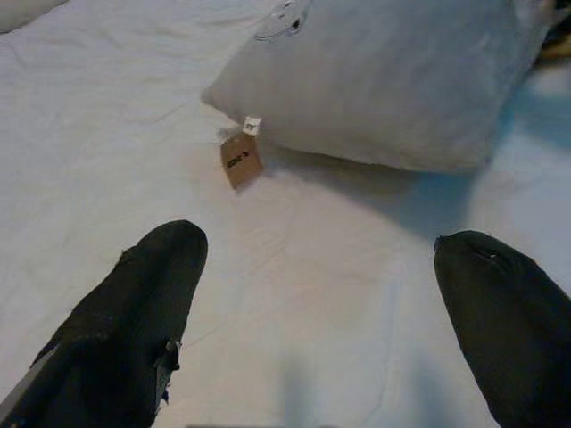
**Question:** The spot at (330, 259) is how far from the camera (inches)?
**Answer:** Roughly 11.0 in.

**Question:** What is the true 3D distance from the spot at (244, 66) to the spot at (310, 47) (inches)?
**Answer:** I get 2.7 in.

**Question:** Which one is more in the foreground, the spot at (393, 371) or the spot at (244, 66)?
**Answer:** The nearer one is the spot at (393, 371).

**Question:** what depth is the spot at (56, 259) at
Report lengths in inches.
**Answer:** Approximately 13.2 in.

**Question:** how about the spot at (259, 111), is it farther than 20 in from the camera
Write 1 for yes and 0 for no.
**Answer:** 0

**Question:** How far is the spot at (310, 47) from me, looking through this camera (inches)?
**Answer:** I'd say 9.7 in.

